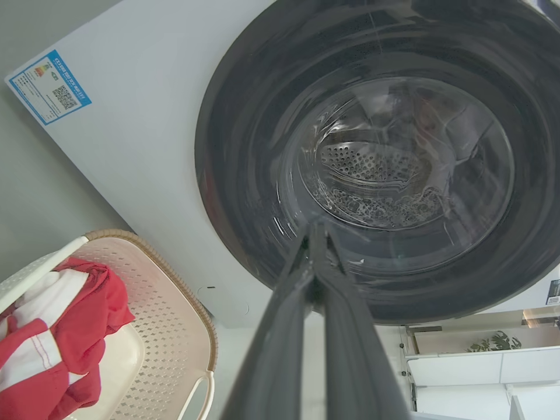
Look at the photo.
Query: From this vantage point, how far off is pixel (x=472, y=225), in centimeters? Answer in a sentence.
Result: The distance between the lens and pixel (x=472, y=225) is 38.8 centimeters.
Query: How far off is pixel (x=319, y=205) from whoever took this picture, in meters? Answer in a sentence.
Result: The camera sees pixel (x=319, y=205) at a depth of 0.453 meters.
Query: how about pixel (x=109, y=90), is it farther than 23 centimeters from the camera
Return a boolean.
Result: true
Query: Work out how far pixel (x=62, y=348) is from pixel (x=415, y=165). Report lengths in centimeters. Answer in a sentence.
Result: The distance from pixel (x=62, y=348) to pixel (x=415, y=165) is 49.9 centimeters.
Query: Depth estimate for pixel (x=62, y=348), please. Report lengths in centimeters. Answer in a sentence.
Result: Pixel (x=62, y=348) lies at roughly 33.8 centimeters from the camera.
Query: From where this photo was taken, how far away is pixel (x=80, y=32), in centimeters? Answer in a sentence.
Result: The distance from the camera to pixel (x=80, y=32) is 35.0 centimeters.
